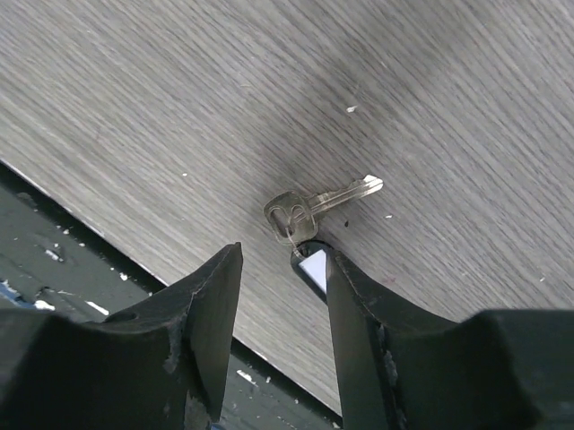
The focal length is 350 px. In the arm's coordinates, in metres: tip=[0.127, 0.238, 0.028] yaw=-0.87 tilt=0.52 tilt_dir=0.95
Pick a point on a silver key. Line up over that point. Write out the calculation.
Silver key: pixel (293, 214)
Going straight down, the gripper lands at: (286, 241)
Error right in the picture ≈ 0.003 m
Error up in the picture ≈ 0.013 m
Picture right, in the arm's axes = (cos(yaw), sin(yaw)) = (cos(-0.87), sin(-0.87)) = (0.645, -0.764)
Picture up, in the arm's axes = (-sin(yaw), cos(yaw)) = (0.764, 0.645)
Move = error right × picture right + error up × picture up = 0.003 × (0.645, -0.764) + 0.013 × (0.764, 0.645) = (0.012, 0.006) m
Goal = tip + move = (0.127, 0.238) + (0.012, 0.006) = (0.139, 0.244) m
Distance to move = √(0.012² + 0.006²) = 0.013 m
Lined up already (within 0.02 m)? 0.013 < 0.02, so yes
